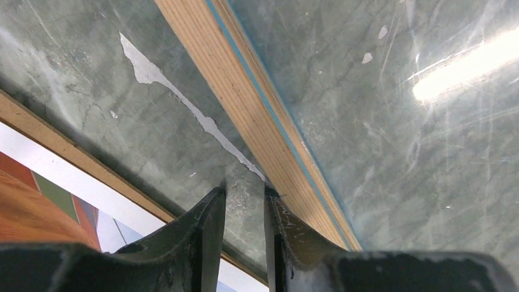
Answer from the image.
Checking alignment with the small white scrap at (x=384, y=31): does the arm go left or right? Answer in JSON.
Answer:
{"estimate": "right"}
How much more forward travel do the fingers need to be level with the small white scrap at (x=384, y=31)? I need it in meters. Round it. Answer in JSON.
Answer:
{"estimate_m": 0.03}
